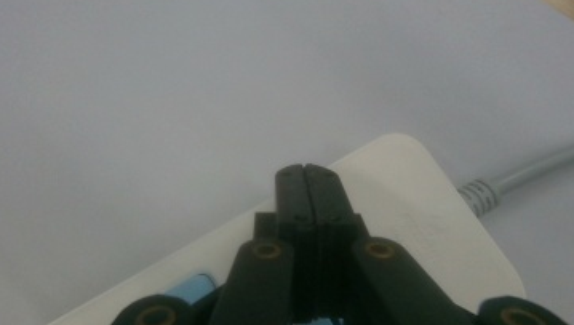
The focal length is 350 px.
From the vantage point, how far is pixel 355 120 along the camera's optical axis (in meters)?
0.159

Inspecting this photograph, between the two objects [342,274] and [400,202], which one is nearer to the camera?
[342,274]

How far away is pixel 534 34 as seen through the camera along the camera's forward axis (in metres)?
0.176

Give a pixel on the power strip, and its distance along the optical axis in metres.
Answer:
(416,212), 0.116 metres

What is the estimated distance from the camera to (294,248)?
0.078 m

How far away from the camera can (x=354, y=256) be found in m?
0.070

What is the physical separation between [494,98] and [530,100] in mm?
16

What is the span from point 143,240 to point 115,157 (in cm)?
3.9

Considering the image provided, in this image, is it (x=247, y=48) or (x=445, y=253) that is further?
(x=247, y=48)

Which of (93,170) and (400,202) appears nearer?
(400,202)

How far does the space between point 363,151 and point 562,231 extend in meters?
0.094

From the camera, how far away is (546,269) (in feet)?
0.461

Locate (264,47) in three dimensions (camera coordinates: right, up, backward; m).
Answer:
(-0.011, 0.055, -0.168)

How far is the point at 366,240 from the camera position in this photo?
7.5 centimetres

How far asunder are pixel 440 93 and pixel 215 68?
0.347ft

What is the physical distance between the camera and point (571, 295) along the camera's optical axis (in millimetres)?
138

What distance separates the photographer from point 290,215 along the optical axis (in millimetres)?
81

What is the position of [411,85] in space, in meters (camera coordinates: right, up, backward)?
(0.058, 0.036, -0.165)
